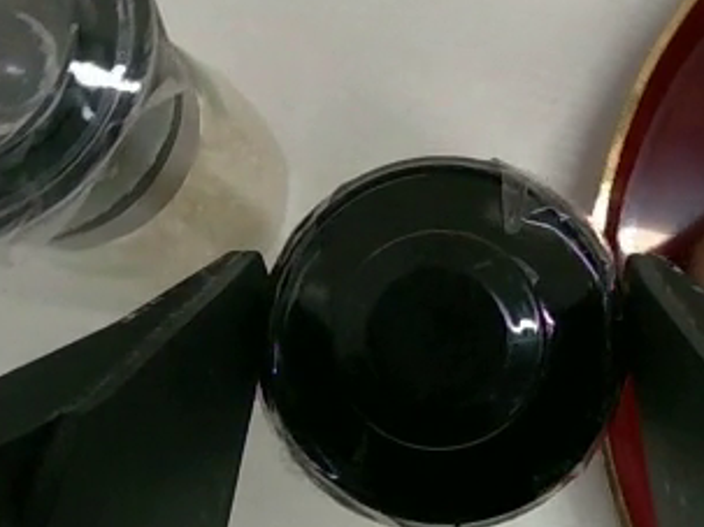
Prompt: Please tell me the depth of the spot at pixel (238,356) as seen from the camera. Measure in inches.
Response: Roughly 5.5 inches from the viewpoint.

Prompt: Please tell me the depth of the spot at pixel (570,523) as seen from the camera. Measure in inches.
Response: Roughly 9.7 inches from the viewpoint.

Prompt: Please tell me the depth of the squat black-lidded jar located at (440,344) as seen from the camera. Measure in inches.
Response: Roughly 5.0 inches from the viewpoint.

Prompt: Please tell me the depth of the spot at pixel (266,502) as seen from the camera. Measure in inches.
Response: Roughly 10.0 inches from the viewpoint.

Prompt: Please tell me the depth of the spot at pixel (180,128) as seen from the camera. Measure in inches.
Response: Roughly 6.6 inches from the viewpoint.

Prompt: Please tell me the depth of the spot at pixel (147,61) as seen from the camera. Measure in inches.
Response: Roughly 5.3 inches from the viewpoint.

